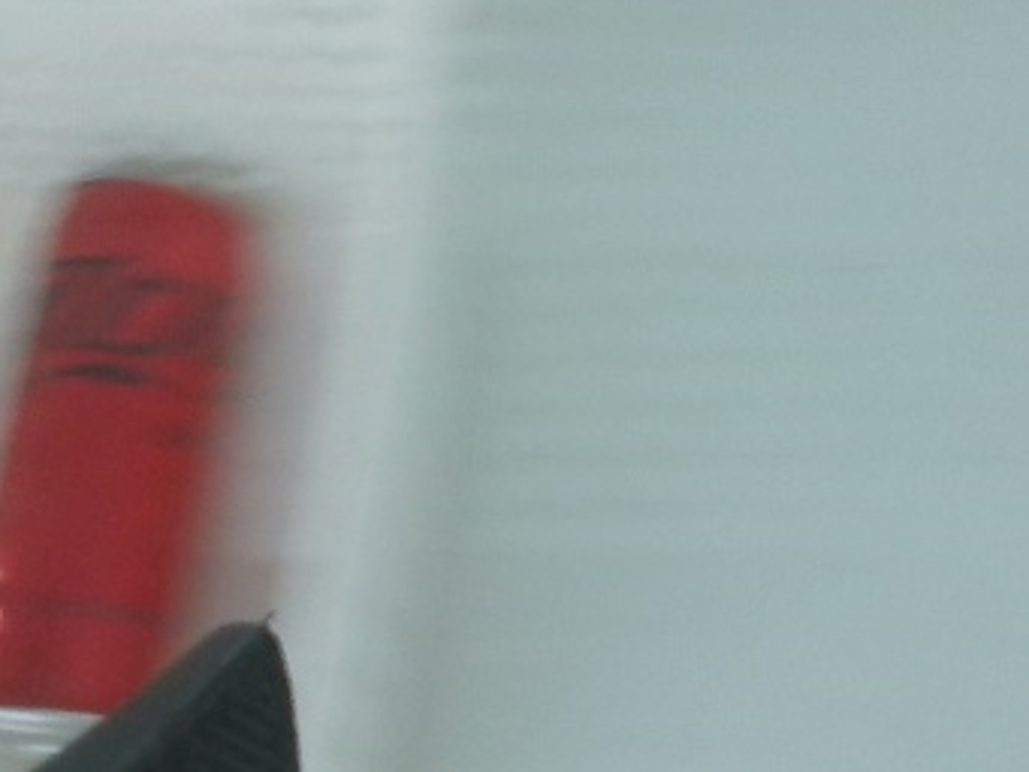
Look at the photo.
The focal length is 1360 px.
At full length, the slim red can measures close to 14.6 centimetres.
